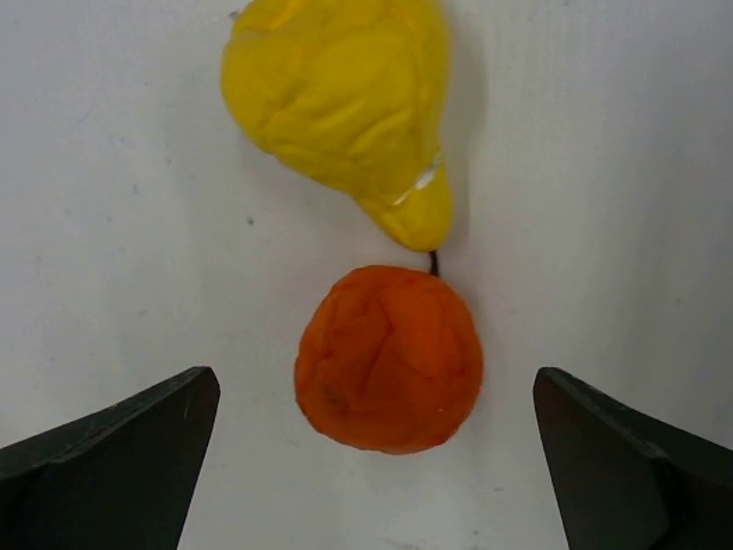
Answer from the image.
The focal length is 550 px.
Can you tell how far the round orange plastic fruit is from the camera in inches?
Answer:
Roughly 6.5in.
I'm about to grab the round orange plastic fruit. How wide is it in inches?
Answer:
Roughly 2.4in.
